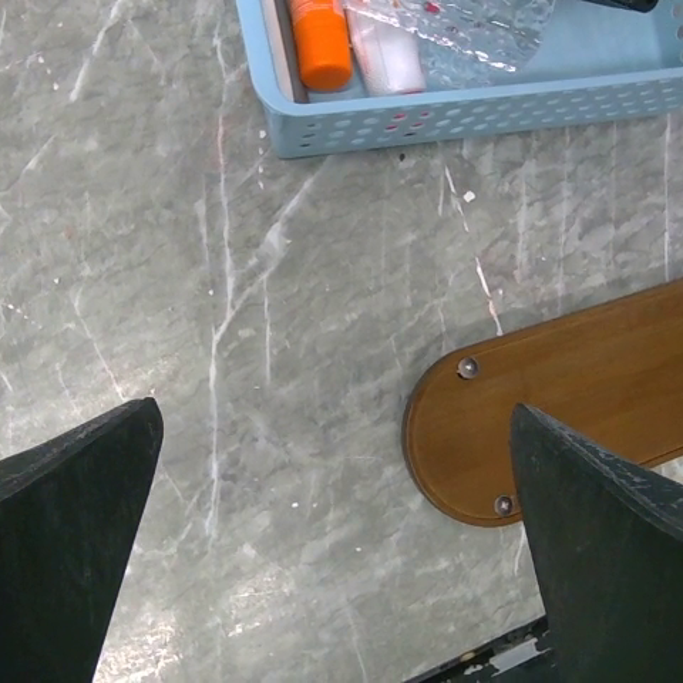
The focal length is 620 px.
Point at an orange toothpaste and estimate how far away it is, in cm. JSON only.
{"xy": [322, 67], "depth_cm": 33.2}
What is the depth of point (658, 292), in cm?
36.9
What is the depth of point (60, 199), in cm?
32.4
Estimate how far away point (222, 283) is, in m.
0.340
